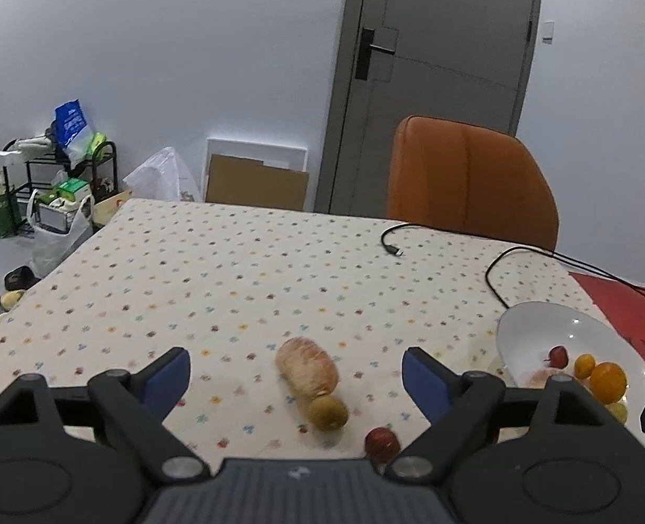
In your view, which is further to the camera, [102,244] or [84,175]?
[84,175]

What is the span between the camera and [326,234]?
20.53 inches

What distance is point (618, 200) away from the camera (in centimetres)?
94.4

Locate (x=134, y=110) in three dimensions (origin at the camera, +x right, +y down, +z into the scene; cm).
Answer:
(-85.0, -69.4, 155.0)

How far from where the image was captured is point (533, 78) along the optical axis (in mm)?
1441

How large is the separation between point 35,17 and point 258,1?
1164 millimetres

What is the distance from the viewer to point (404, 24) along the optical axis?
1401 mm

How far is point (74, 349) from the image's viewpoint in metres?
0.27

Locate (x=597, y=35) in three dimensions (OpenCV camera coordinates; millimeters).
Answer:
(999, -799, 962)

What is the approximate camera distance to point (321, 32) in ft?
4.69

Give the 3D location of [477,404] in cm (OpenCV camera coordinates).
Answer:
(3.7, 3.4, 8.5)

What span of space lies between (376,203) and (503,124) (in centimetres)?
71.6

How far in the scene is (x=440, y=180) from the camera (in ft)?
2.25

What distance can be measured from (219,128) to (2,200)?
121.4 centimetres

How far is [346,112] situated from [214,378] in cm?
150.8

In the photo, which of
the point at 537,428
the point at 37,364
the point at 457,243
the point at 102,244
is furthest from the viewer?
the point at 457,243

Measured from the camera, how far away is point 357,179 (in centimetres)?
173.3

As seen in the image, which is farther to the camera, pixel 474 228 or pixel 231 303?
pixel 474 228

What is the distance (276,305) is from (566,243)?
4.135 feet

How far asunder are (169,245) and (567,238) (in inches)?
51.87

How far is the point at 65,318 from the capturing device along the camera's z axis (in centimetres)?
29.5

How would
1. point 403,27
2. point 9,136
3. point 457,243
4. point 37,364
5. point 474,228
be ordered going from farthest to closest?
point 9,136, point 403,27, point 474,228, point 457,243, point 37,364

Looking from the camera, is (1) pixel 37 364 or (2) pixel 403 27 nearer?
(1) pixel 37 364
